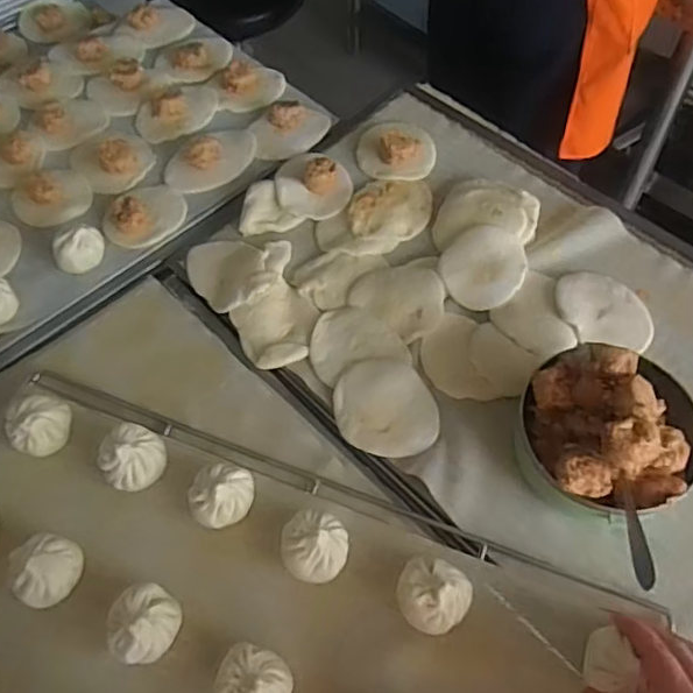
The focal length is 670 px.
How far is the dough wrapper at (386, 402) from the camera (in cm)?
62.4
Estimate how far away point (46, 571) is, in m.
0.511
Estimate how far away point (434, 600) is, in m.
0.491
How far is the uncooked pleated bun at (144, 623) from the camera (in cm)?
50.4
